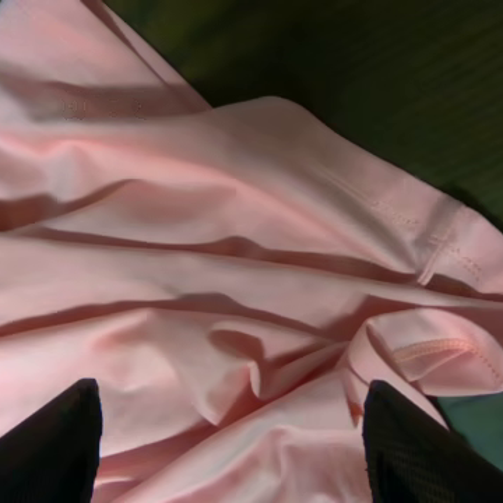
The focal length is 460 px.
1. Tell me the along-axis distance from the gripper's tips to the pink fabric at (203, 260). Report lengths in centimeters. A rough figure will do.
For the fingertips to be even with the pink fabric at (203, 260), the arm must advance 9 centimeters.
